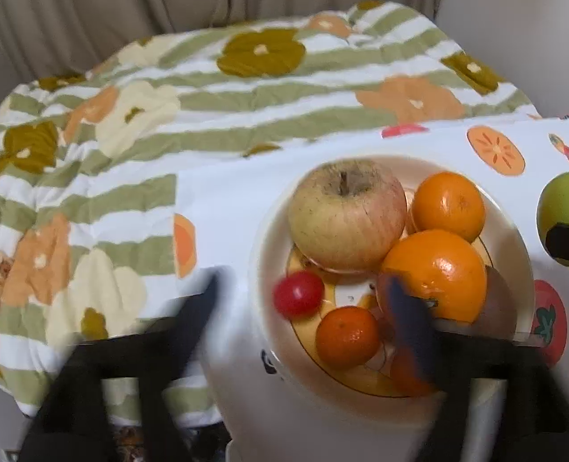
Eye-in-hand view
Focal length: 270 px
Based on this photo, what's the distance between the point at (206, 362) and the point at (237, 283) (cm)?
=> 6.0 centimeters
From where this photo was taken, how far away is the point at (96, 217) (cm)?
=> 47.6 centimeters
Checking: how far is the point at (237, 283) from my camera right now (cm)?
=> 19.0 centimeters
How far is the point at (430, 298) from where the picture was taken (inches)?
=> 4.3 inches
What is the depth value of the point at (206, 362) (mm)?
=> 160 millimeters
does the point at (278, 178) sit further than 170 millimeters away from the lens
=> yes
